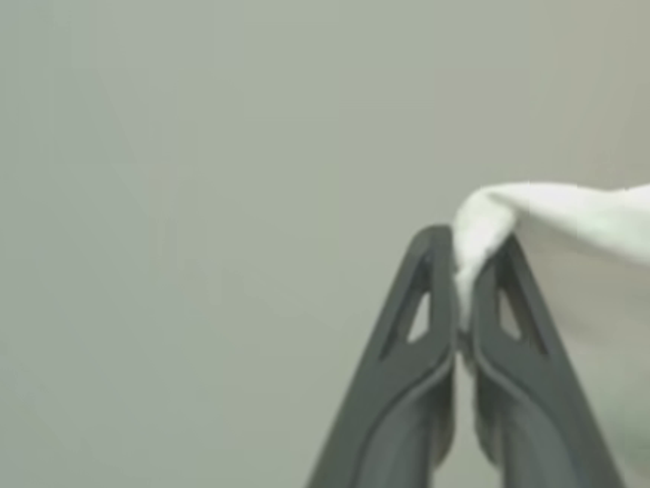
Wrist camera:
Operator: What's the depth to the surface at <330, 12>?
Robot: 291 millimetres
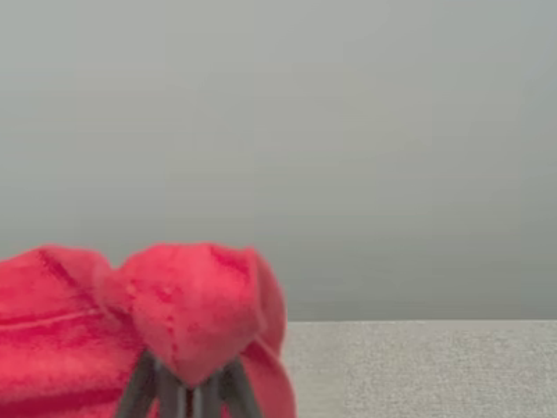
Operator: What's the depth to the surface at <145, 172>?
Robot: 662 millimetres
